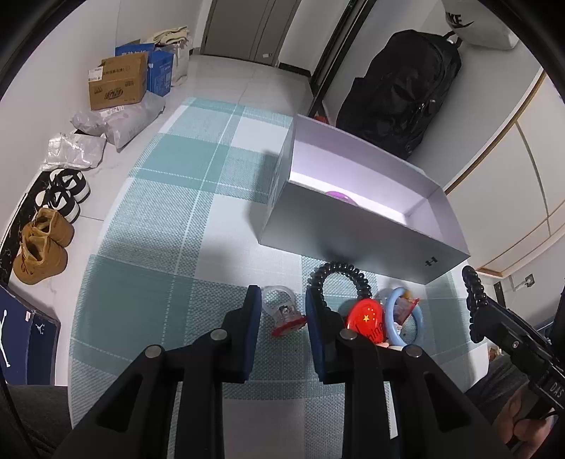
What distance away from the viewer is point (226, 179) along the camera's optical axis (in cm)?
18.0

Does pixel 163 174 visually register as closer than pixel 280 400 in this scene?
No

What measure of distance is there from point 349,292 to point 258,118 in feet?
0.78

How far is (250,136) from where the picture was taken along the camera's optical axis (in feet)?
0.74

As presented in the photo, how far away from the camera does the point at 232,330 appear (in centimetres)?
8.0

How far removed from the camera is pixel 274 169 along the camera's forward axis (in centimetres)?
20.7

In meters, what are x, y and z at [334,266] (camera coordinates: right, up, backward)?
(0.040, -0.019, -0.159)

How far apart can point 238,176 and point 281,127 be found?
0.12 metres

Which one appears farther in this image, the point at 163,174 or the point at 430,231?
the point at 430,231

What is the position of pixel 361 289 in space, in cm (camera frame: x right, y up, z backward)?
(6.2, -3.8, -15.9)

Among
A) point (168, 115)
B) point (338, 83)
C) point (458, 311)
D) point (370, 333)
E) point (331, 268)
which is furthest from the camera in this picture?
point (338, 83)

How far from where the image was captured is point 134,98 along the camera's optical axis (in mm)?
630

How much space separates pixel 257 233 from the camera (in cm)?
16.2

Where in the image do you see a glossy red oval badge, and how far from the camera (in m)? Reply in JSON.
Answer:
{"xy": [365, 319], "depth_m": 0.137}

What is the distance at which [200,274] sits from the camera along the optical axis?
131mm

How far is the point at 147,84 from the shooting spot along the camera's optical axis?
734 millimetres

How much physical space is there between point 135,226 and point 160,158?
0.251 ft

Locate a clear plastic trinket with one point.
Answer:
[280, 307]
